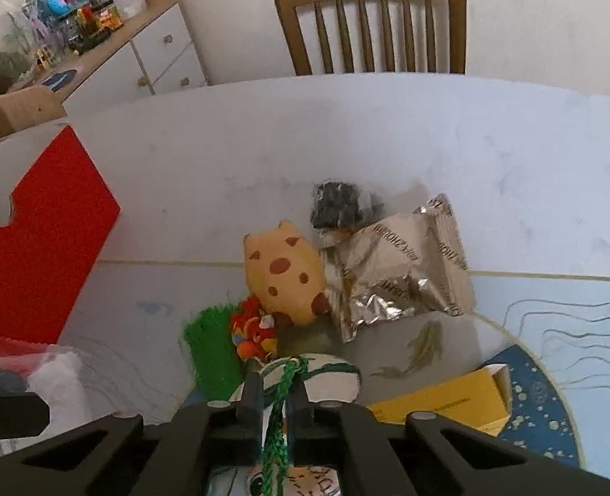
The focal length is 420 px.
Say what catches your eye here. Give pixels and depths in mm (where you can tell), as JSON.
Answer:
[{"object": "orange spotted plush toy", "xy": [284, 278], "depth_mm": 231}, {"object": "white printed pouch", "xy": [324, 375]}, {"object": "green tassel", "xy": [212, 346], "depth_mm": 267}, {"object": "silver foil packet", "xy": [403, 272], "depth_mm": 233}]

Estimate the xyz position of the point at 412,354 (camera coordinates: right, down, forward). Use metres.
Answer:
(0.065, 0.062, 0.243)

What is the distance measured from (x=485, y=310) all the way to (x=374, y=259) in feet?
0.27

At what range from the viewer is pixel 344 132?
0.41 metres

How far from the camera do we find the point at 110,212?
37.6cm

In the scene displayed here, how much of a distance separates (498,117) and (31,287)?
449 mm

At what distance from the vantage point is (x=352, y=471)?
0.222ft

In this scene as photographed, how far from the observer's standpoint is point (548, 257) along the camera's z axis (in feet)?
0.89

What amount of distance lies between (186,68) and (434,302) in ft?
3.50

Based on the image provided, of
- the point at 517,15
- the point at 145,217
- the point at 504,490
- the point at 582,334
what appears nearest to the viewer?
the point at 504,490

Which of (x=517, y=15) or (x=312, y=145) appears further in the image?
(x=517, y=15)

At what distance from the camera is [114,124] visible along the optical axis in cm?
54.0

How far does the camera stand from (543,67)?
0.99 m

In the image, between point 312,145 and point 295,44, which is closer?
point 312,145

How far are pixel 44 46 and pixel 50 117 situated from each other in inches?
13.93

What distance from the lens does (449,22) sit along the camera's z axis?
86.4 cm

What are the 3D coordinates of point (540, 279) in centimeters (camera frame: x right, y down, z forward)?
(16.1, 1.9, 26.0)

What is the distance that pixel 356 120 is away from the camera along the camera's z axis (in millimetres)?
419
